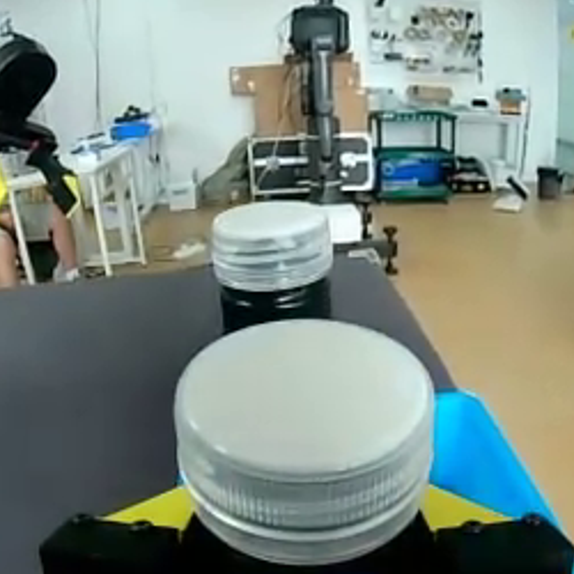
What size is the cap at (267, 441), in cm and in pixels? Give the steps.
True size ≈ 4.2 cm
Edge pixels: (177, 441), (430, 441)
Size in the image = 430 − 177 = 253 px
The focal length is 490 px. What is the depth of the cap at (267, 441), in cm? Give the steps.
Depth = focal length × true size ÷ size in the image = 490 × 4.2 ÷ 253 = 8.1 cm
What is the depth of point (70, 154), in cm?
229.4
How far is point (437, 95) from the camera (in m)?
4.126
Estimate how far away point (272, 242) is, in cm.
14.6
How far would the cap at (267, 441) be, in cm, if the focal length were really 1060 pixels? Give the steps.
Depth = focal length × true size ÷ size in the image = 1060 × 4.2 ÷ 253 = 17.6 cm
